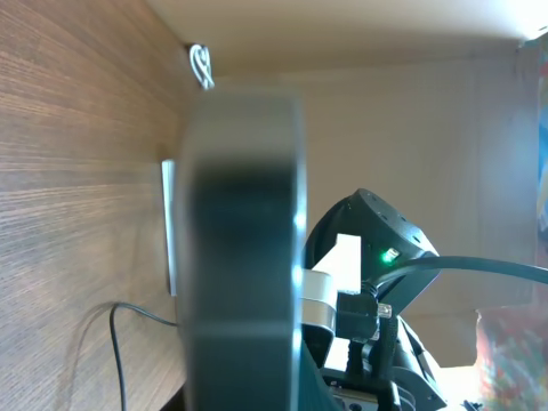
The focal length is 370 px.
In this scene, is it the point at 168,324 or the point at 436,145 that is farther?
the point at 436,145

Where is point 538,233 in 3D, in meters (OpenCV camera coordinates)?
(0.658, 0.070, 0.937)

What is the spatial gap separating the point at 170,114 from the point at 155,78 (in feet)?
0.24

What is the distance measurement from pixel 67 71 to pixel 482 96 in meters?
0.91

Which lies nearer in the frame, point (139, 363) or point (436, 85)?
point (139, 363)

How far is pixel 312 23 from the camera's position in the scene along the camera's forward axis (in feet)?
2.09

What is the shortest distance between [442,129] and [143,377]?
835mm

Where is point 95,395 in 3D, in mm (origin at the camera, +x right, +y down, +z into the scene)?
(-162, 172, 326)

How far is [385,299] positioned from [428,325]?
0.85m

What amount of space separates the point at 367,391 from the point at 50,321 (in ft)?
0.76

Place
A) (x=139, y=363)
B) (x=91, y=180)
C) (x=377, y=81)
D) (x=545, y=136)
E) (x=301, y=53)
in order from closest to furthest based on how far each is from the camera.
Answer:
(x=91, y=180) → (x=139, y=363) → (x=301, y=53) → (x=377, y=81) → (x=545, y=136)

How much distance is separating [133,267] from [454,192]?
0.80m

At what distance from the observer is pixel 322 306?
0.13 meters

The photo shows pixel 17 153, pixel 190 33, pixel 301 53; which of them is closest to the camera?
pixel 17 153

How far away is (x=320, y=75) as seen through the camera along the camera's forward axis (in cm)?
89.2

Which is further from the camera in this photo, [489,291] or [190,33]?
[489,291]

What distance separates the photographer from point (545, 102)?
2.40 metres

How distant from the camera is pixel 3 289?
22.6cm

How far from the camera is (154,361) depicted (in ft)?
1.54

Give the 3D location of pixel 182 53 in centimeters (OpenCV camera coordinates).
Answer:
(-16.3, -27.0, 65.0)

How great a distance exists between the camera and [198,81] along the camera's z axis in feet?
2.51

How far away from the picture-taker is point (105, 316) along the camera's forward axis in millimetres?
350

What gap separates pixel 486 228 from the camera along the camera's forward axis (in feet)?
3.08
